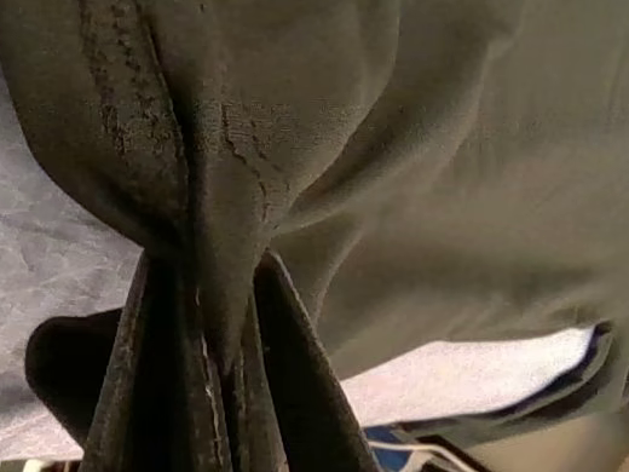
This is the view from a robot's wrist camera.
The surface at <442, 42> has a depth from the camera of 22.5 cm.
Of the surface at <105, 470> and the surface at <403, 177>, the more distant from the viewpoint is the surface at <403, 177>.
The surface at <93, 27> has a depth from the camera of 12.0 cm.
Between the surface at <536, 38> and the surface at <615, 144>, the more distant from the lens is the surface at <615, 144>.
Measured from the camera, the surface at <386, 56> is 19.3 cm away.
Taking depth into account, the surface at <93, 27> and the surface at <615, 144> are 28.3 cm apart.
